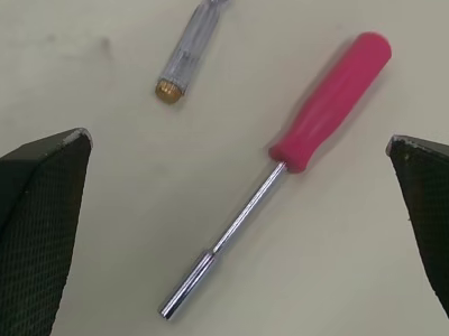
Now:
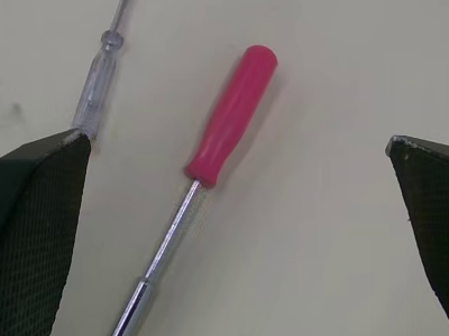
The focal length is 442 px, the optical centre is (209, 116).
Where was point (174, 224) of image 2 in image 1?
[251, 202]
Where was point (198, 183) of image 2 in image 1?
[283, 165]
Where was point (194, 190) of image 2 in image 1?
[278, 172]
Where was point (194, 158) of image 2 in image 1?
[282, 139]
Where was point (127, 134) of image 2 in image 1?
[217, 97]
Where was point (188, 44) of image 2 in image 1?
[296, 14]
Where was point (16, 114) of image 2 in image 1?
[104, 49]
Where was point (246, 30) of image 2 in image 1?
[359, 13]
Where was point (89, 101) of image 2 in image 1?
[185, 52]
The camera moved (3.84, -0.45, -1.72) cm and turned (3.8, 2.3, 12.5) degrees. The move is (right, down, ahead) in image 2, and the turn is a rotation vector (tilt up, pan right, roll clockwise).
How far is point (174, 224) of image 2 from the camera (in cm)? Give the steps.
Same point in image 1: (251, 202)
Lens distortion: small
Without the rotation = (251, 202) rotated by (-3.8, -2.3, -12.5) degrees = (255, 223)
Shift in x = 255 − 174 = 81 px
Pixels from centre = 255 − 209 = 46 px
Depth = (focal length × move right − pixels from centre × move ahead) / shift = (442 × 3.84 − 46 × (-1.72)) / 81 = (1697.28 − (-79.12)) / 81 = 1776.4 / 81 = 21.9 cm
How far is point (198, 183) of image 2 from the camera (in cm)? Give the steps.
Same point in image 1: (283, 165)
Lens distortion: small
Without the rotation = (283, 165) rotated by (-3.8, -2.3, -12.5) degrees = (278, 179)
Shift in x = 278 − 198 = 80 px
Pixels from centre = 278 − 209 = 69 px
Depth = (focal length × move right − pixels from centre × move ahead) / shift = (442 × 3.84 − 69 × (-1.72)) / 80 = (1697.28 − (-118.68)) / 80 = 1815.96 / 80 = 22.7 cm
